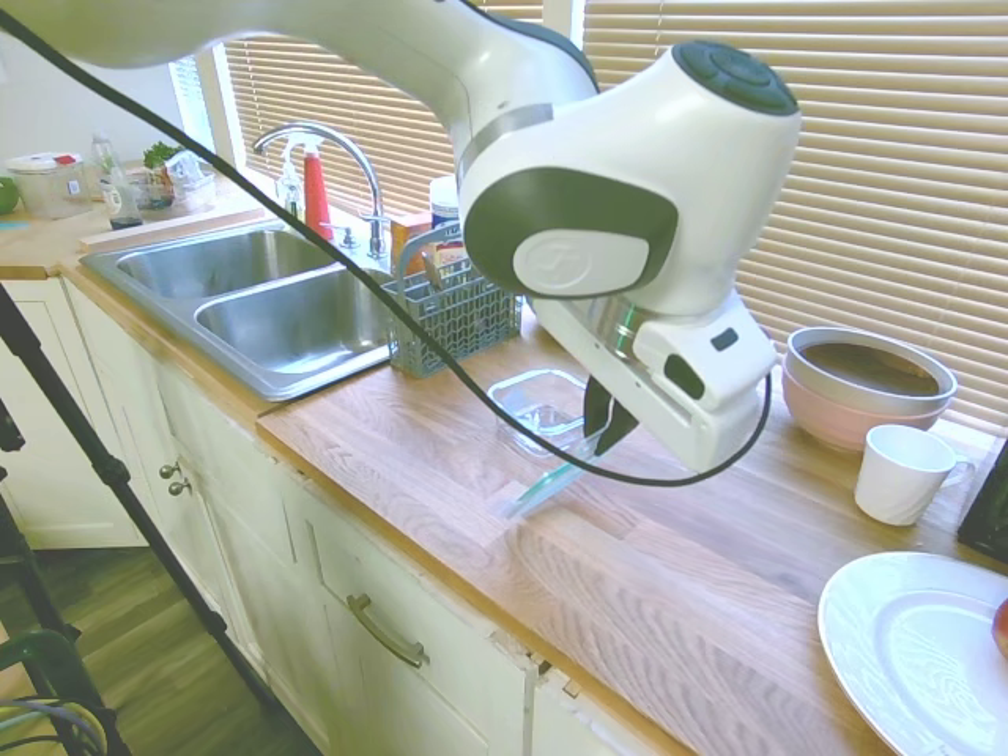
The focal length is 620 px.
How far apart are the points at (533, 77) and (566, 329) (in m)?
0.206
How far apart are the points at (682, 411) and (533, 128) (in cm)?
22.0
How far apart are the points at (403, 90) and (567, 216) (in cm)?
15.2
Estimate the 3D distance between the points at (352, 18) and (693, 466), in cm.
35.1
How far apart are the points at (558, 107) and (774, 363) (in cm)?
20.9
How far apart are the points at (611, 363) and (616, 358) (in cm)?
0.8
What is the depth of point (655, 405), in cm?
45.0
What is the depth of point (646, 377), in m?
0.449
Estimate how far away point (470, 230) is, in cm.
32.4
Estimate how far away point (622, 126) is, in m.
0.300
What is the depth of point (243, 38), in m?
0.288
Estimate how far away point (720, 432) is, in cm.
40.0
